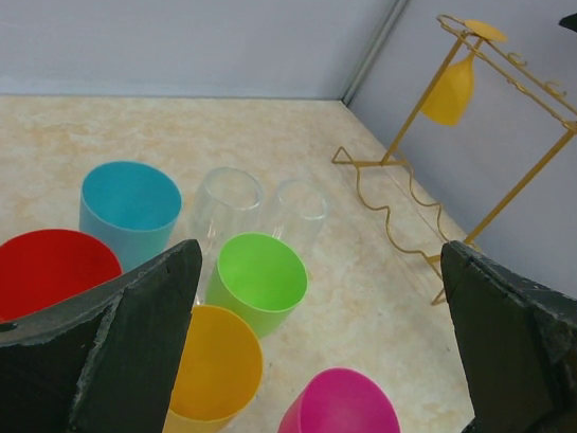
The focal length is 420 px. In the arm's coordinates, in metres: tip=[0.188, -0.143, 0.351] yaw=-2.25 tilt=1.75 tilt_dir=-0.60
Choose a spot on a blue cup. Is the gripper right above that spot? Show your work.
Blue cup: at (130, 202)
Going straight down, the gripper lands: below the image
Offset right in the image ≈ -0.116 m
Offset up in the image ≈ 0.206 m
Image right, in the arm's axes = (cos(yaw), sin(yaw)) = (cos(-2.25), sin(-2.25)) = (-0.628, -0.778)
Image up, in the arm's axes = (-sin(yaw), cos(yaw)) = (0.778, -0.628)
Move = offset right · image right + offset up · image up = -0.116 · (-0.628, -0.778) + 0.206 · (0.778, -0.628) = (0.233, -0.039) m
New position = tip + move = (0.188, -0.143) + (0.233, -0.039) = (0.421, -0.182) m
Length of the move = √(0.233² + (-0.039)²) = 0.236 m
Lined up (within 0.02 m)? 0.236 ≥ 0.02, so no
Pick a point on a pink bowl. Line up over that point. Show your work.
Pink bowl: at (342, 413)
Going straight down, the gripper lands: below the image
Offset right in the image ≈ 0.113 m
Offset up in the image ≈ 0.051 m
Image right, in the arm's axes = (cos(yaw), sin(yaw)) = (cos(-2.25), sin(-2.25)) = (-0.628, -0.778)
Image up, in the arm's axes = (-sin(yaw), cos(yaw)) = (0.778, -0.628)
Move = offset right · image right + offset up · image up = 0.113 · (-0.628, -0.778) + 0.051 · (0.778, -0.628) = (-0.031, -0.120) m
New position = tip + move = (0.188, -0.143) + (-0.031, -0.120) = (0.157, -0.263) m
Length of the move = √((-0.031)² + (-0.120)²) = 0.124 m
Lined up before the move (within 0.02 m)? 0.124 ≥ 0.02, so no
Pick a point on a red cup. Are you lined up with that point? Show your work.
Red cup: at (46, 266)
Going straight down, the gripper lands: below the image
Offset right in the image ≈ -0.143 m
Offset up in the image ≈ 0.102 m
Image right, in the arm's axes = (cos(yaw), sin(yaw)) = (cos(-2.25), sin(-2.25)) = (-0.628, -0.778)
Image up, in the arm's axes = (-sin(yaw), cos(yaw)) = (0.778, -0.628)
Move = offset right · image right + offset up · image up = -0.143 · (-0.628, -0.778) + 0.102 · (0.778, -0.628) = (0.169, 0.047) m
New position = tip + move = (0.188, -0.143) + (0.169, 0.047) = (0.357, -0.096) m
Length of the move = √(0.169² + 0.047²) = 0.175 m
Lined up (within 0.02 m)? 0.175 ≥ 0.02, so no
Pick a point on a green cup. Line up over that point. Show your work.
Green cup: at (257, 282)
Going straight down, the gripper lands: below the image
Offset right in the image ≈ 0.025 m
Offset up in the image ≈ 0.166 m
Image right, in the arm's axes = (cos(yaw), sin(yaw)) = (cos(-2.25), sin(-2.25)) = (-0.628, -0.778)
Image up, in the arm's axes = (-sin(yaw), cos(yaw)) = (0.778, -0.628)
Move = offset right · image right + offset up · image up = 0.025 · (-0.628, -0.778) + 0.166 · (0.778, -0.628) = (0.113, -0.124) m
New position = tip + move = (0.188, -0.143) + (0.113, -0.124) = (0.301, -0.267) m
Length of the move = √(0.113² + (-0.124)²) = 0.168 m
Lined up before the move (within 0.02 m)? 0.168 ≥ 0.02, so no
